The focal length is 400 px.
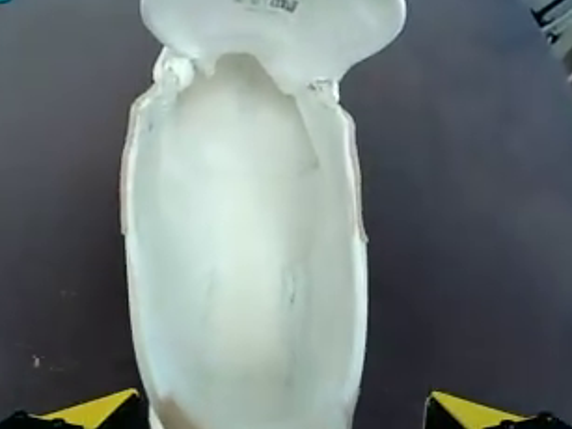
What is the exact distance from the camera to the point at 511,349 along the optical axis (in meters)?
0.233

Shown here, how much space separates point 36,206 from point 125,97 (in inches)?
3.78

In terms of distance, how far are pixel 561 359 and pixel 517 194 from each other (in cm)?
13.9

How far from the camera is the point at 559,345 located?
242mm

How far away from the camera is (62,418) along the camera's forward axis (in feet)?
0.231

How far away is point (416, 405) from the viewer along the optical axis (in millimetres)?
207

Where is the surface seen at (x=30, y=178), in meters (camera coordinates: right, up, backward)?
(-0.164, 0.027, -0.216)

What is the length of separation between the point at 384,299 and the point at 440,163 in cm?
11.9

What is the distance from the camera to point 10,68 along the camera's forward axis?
24.6 cm

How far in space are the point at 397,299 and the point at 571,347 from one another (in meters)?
0.170

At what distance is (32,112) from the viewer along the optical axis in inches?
9.23

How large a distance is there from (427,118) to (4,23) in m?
0.387

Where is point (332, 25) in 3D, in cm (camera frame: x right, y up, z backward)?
(1.5, 6.1, -11.7)

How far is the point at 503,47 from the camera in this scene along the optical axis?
377mm

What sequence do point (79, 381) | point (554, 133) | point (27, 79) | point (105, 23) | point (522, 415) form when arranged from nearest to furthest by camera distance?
point (79, 381) < point (522, 415) < point (27, 79) < point (105, 23) < point (554, 133)

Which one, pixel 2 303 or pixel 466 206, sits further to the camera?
pixel 466 206

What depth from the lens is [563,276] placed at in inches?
10.55

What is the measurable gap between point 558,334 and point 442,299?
0.119 meters

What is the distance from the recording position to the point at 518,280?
256 mm

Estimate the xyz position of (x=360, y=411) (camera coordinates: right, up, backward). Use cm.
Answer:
(4.3, -11.1, -20.1)

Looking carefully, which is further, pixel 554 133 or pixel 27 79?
pixel 554 133

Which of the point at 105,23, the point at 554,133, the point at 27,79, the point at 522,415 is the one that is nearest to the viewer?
the point at 522,415

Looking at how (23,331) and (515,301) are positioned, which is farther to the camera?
(515,301)
